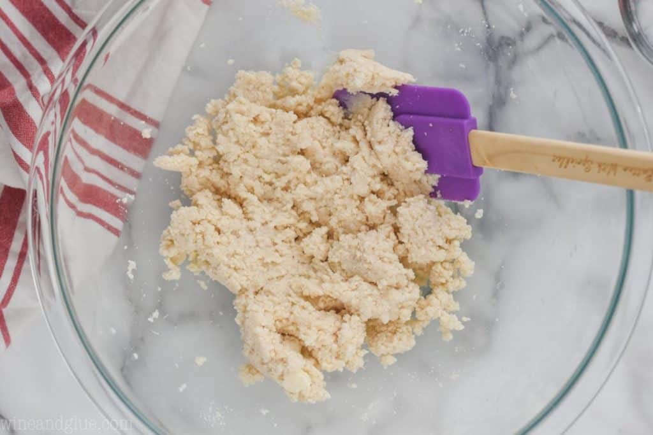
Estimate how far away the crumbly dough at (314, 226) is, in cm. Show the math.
Opposite edges: (299, 64), (299, 402)
Real size ~ 14.4 cm
Size in the image = 402 - 64 = 338 px
Focal length ~ 1410 px
Depth = focal length * real size / size in the image = 1410 * 14.4 / 338 = 60.1 cm
